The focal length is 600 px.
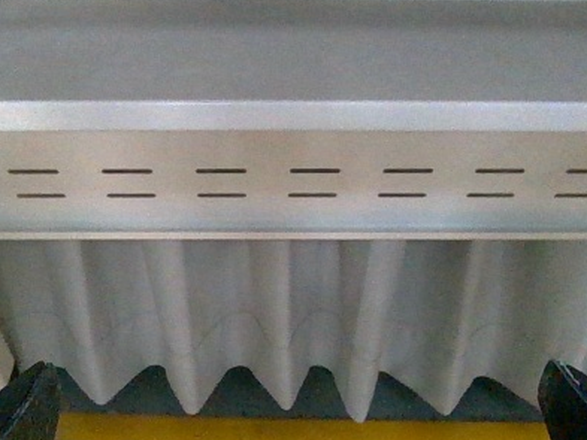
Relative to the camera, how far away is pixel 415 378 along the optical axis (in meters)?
0.78

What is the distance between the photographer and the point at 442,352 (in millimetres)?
739

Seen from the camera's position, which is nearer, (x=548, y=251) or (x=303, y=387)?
(x=548, y=251)

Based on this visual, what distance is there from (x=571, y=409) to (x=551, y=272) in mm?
651

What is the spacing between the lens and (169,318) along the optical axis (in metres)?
0.68

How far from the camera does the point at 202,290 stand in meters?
0.70

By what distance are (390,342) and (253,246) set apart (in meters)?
0.25

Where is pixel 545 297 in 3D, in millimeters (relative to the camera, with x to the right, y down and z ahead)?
(286, 89, 703)

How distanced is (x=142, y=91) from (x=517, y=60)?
0.27 meters

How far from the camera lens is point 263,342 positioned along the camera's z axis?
0.73m

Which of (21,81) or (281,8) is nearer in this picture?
(21,81)

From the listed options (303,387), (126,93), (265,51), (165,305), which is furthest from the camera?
(303,387)

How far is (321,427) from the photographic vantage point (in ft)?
2.69

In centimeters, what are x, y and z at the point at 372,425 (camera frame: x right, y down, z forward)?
(10.8, 28.5, 82.6)

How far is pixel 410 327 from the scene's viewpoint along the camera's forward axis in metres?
0.76

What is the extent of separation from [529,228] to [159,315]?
0.43 metres

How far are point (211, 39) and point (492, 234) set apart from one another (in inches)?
13.87

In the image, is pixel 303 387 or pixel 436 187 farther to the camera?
pixel 303 387

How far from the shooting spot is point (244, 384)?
2.643 feet

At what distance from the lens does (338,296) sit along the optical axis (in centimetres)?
70.1

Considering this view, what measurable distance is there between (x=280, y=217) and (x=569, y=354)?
0.38 metres

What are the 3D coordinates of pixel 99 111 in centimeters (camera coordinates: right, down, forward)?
(-12.2, -6.9, 36.8)

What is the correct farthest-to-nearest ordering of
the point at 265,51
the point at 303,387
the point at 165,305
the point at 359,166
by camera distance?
the point at 303,387
the point at 165,305
the point at 359,166
the point at 265,51
